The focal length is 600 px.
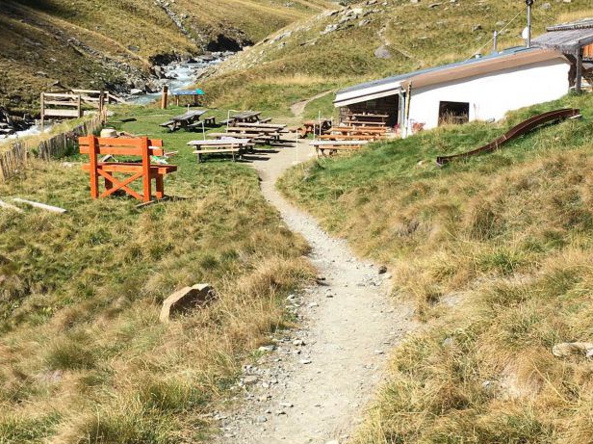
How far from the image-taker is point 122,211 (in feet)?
63.1

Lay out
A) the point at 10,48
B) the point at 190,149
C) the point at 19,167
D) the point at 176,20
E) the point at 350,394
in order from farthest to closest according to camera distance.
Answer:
1. the point at 176,20
2. the point at 10,48
3. the point at 190,149
4. the point at 19,167
5. the point at 350,394

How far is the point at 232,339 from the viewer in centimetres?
974

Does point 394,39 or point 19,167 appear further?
point 394,39

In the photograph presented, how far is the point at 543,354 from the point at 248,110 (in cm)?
3469

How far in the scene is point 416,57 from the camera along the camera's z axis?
1761 inches

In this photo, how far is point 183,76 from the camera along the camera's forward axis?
5860 cm

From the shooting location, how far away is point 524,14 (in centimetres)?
4334

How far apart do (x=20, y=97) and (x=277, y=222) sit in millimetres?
28766

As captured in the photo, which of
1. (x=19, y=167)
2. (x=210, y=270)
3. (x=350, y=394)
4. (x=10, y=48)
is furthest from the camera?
(x=10, y=48)

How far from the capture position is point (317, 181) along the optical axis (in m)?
21.8

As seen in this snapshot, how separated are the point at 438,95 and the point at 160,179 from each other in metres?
12.9

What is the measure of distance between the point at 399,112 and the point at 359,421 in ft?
75.2

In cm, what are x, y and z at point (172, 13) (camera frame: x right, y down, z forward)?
(-1561, -2642, 7485)

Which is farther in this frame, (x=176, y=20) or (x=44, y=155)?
(x=176, y=20)

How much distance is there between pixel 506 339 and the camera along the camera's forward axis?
7282 millimetres

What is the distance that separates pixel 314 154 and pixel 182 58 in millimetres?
42721

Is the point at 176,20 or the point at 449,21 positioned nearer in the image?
the point at 449,21

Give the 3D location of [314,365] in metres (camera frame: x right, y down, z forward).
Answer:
(0.28, 1.99, 8.96)

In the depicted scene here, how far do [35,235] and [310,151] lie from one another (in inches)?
558

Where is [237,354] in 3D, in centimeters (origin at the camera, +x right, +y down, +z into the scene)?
(-84, 190, 933)

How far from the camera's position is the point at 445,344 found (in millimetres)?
7882

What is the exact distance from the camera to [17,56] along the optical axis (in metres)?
43.7
